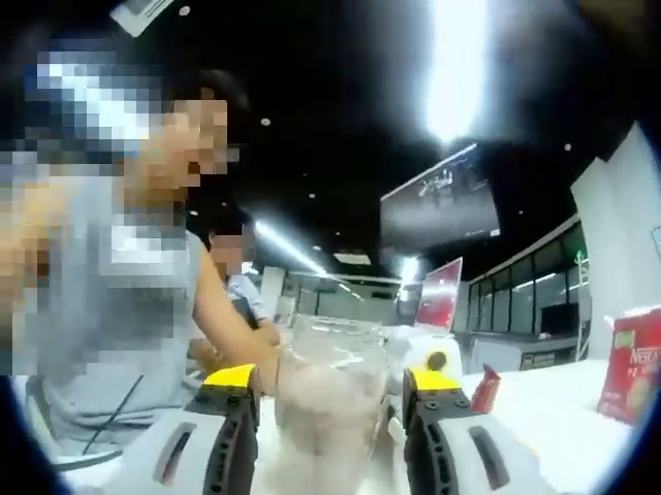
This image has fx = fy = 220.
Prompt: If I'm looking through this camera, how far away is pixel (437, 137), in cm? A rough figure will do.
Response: Estimated at 164 centimetres.

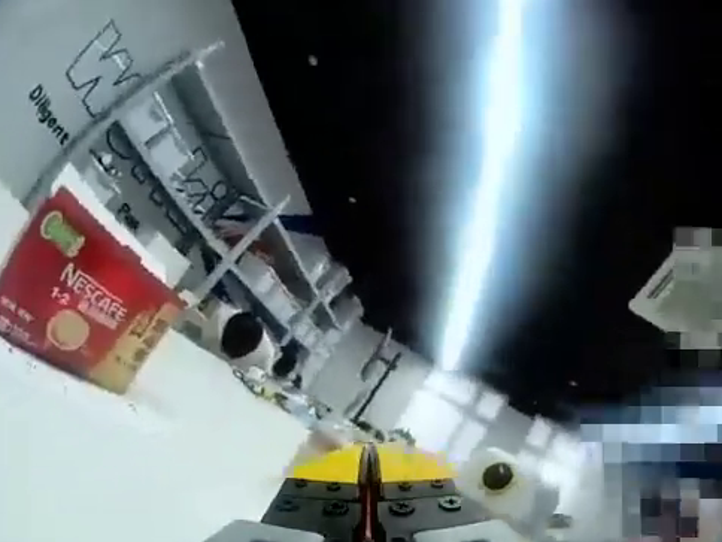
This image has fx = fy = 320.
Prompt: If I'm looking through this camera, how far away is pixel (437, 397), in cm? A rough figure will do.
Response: Estimated at 473 centimetres.

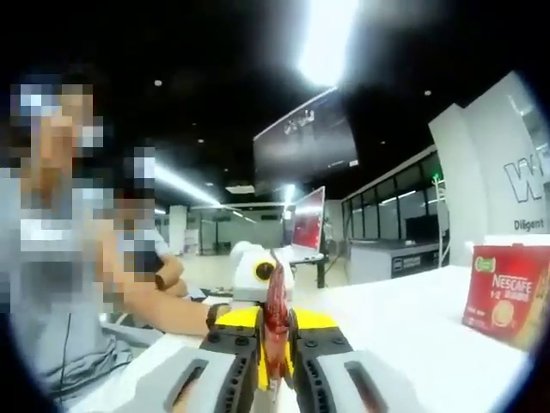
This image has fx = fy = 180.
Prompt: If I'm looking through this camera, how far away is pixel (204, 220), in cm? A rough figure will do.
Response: Estimated at 488 centimetres.

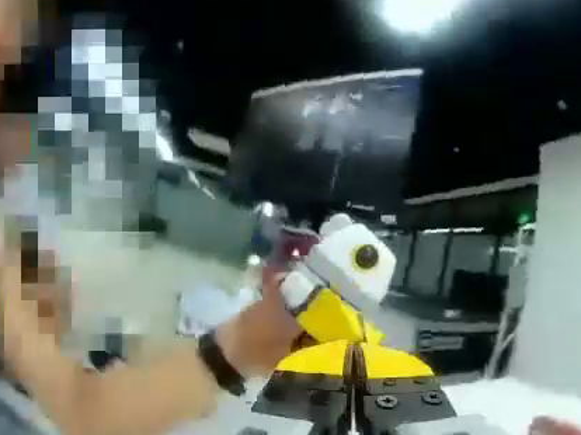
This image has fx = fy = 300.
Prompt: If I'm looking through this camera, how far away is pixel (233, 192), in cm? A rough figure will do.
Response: Estimated at 85 centimetres.

